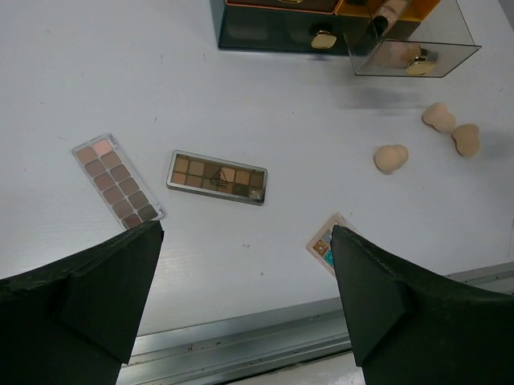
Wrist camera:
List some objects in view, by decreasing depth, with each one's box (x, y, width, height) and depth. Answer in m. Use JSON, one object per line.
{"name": "beige makeup sponge", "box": [452, 124, 28, 33], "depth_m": 0.538}
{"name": "beige makeup sponge", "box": [422, 103, 34, 30], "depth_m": 0.532}
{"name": "beige makeup sponge", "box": [374, 145, 35, 29], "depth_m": 0.474}
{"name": "small square eyeshadow palette", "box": [166, 151, 101, 54], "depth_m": 0.411}
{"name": "makeup bottle", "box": [374, 41, 50, 27], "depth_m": 0.409}
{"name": "small square eyeshadow palette", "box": [72, 134, 92, 95], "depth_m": 0.391}

